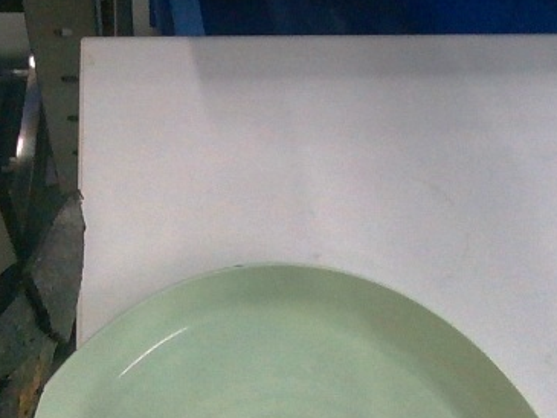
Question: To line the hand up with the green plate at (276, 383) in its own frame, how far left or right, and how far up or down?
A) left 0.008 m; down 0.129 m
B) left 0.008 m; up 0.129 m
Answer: A

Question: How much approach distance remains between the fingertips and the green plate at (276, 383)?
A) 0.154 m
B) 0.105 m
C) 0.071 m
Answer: C

